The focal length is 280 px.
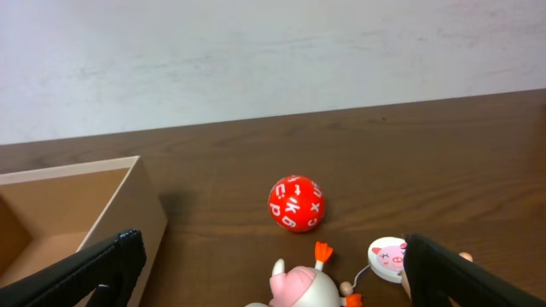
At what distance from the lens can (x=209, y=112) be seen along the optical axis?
615 mm

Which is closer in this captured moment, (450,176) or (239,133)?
(450,176)

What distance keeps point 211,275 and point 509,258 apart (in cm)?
28.9

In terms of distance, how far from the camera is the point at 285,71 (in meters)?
0.565

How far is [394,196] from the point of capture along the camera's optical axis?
350 mm

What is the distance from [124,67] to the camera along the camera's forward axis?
1.862 ft

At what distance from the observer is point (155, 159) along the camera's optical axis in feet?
1.681

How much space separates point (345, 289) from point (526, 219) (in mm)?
218

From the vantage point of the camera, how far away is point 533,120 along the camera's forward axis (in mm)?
464

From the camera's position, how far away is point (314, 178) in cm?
40.3

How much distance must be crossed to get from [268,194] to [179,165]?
186mm

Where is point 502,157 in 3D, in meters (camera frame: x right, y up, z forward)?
(0.329, -0.007, 0.388)

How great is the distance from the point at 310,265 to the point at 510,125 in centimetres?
43.4

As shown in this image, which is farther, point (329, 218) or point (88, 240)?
point (329, 218)

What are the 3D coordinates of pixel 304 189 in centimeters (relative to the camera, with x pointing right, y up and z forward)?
(3.6, -3.9, 28.8)

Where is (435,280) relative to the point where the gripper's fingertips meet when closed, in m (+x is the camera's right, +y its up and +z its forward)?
(0.048, -0.002, -0.015)

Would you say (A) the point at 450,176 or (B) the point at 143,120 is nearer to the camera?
(A) the point at 450,176

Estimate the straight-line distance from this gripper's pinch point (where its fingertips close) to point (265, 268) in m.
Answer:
0.207

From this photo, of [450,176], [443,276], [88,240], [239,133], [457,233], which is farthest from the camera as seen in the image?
[239,133]

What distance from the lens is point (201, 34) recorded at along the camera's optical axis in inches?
20.95

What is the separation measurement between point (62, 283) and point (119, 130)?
66.3 cm

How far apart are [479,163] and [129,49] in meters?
0.637

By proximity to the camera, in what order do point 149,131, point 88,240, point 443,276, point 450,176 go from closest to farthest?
1. point 443,276
2. point 88,240
3. point 450,176
4. point 149,131

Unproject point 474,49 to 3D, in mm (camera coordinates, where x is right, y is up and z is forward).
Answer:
(399, 200, 535)

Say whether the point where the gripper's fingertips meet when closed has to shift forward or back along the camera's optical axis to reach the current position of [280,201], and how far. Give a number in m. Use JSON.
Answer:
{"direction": "forward", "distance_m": 0.194}

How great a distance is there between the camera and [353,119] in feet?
1.800

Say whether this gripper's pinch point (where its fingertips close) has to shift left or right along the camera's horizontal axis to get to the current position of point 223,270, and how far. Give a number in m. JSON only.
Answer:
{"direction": "left", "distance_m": 0.049}
